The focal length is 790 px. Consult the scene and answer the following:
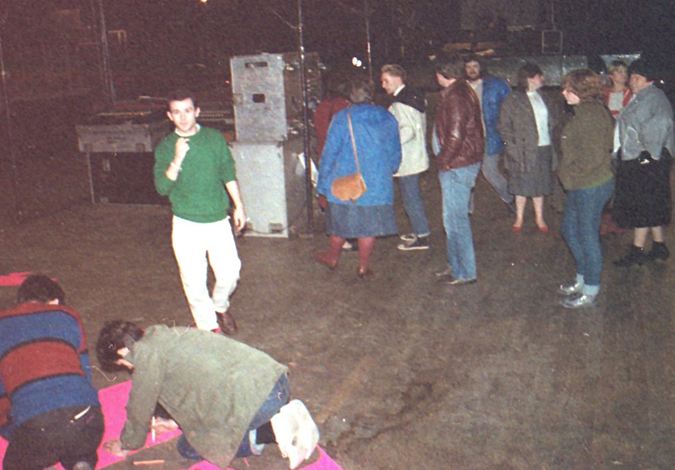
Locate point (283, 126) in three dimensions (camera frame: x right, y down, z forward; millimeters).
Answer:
(-582, -1180, 8626)

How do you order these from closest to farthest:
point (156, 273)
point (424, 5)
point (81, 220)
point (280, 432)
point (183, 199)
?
point (280, 432) → point (183, 199) → point (156, 273) → point (81, 220) → point (424, 5)

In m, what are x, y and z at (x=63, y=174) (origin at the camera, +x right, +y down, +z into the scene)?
(-4.90, -1.08, 14.21)

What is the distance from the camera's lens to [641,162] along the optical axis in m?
6.77

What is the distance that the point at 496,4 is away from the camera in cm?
2842

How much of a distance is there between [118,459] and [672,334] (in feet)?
12.7

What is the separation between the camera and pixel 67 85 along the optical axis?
20712mm

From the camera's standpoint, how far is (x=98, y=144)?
10738 millimetres

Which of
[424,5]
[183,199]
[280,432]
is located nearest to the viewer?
[280,432]

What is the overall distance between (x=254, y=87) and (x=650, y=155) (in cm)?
414

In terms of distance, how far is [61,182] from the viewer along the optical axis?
13.4m

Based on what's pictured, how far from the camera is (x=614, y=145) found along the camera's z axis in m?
6.81

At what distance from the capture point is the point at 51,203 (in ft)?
37.7

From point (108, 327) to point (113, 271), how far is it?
415cm

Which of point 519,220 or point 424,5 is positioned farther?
point 424,5

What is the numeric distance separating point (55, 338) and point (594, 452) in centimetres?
280

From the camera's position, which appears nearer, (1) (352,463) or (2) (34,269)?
(1) (352,463)

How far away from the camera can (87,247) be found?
8860 mm

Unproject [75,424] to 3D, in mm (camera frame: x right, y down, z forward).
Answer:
(-1251, 904, 3783)

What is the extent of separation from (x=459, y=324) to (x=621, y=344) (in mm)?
1185

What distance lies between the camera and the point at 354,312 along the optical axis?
254 inches

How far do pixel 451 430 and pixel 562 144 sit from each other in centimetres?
256

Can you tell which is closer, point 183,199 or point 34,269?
point 183,199
